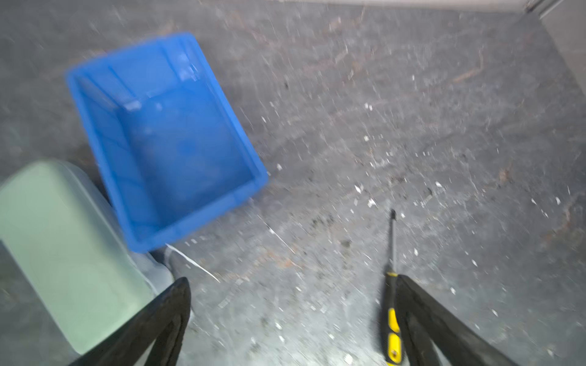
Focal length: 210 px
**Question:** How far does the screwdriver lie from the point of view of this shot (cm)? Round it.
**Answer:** I'd estimate 21 cm.

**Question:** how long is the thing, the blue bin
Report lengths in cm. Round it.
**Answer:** I make the blue bin about 20 cm.

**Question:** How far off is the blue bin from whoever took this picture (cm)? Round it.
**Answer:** Depth: 25 cm.

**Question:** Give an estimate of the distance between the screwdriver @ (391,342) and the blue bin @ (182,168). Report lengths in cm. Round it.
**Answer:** I get 30 cm.

